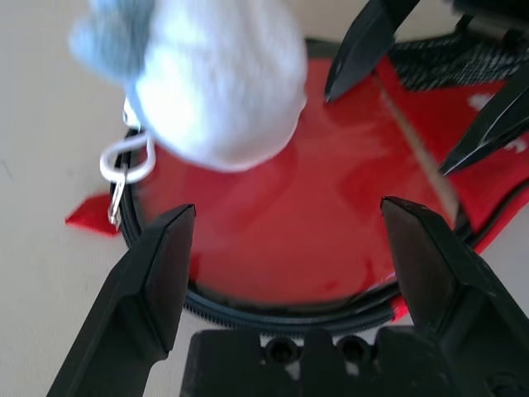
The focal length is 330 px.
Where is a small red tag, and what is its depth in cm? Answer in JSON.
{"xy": [88, 216], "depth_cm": 17.4}
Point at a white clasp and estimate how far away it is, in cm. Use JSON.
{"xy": [124, 161], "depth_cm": 17.7}
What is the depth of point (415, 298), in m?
0.091
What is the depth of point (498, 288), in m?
0.069
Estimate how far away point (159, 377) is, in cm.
14.1
